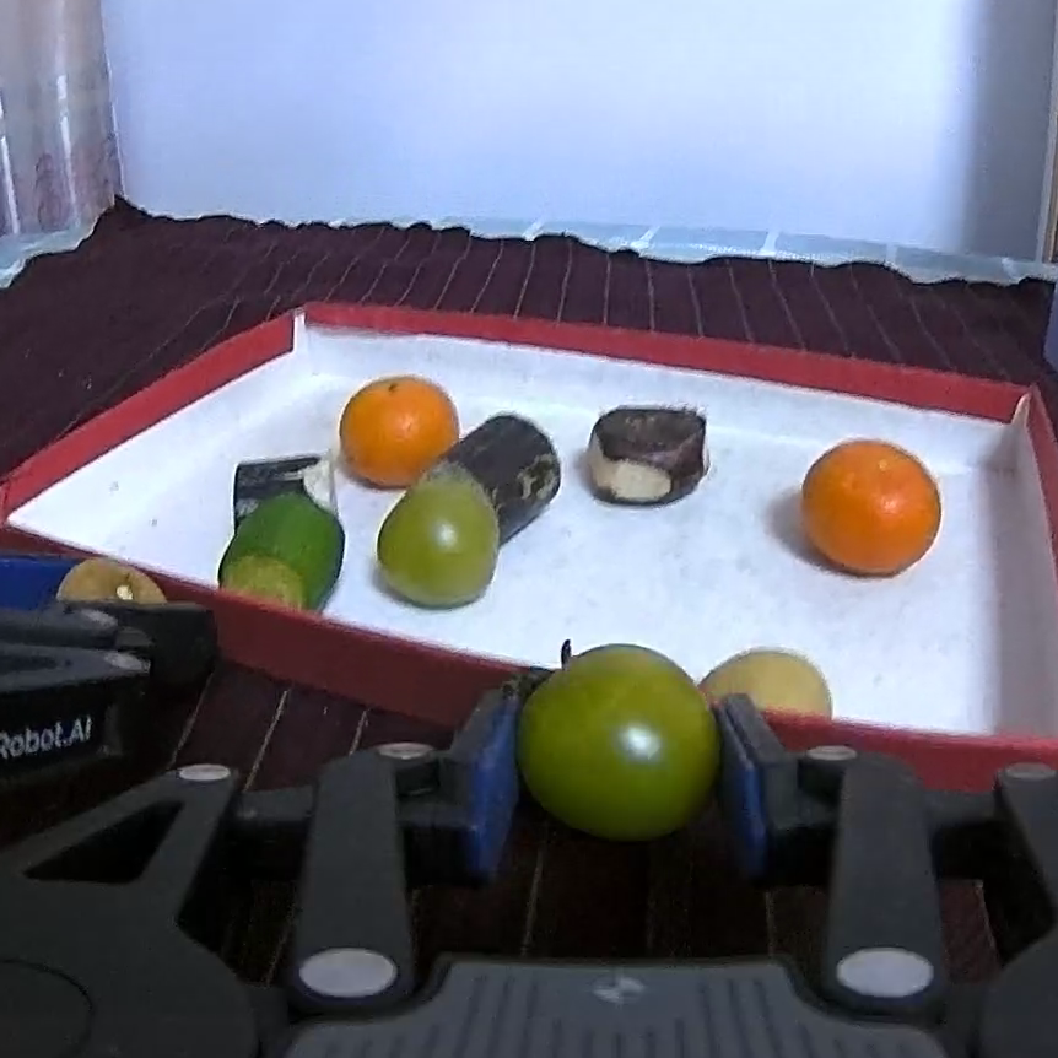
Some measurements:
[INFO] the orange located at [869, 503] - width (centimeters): 4.2
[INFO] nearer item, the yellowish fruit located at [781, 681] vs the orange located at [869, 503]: yellowish fruit
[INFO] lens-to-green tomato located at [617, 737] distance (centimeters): 12.7
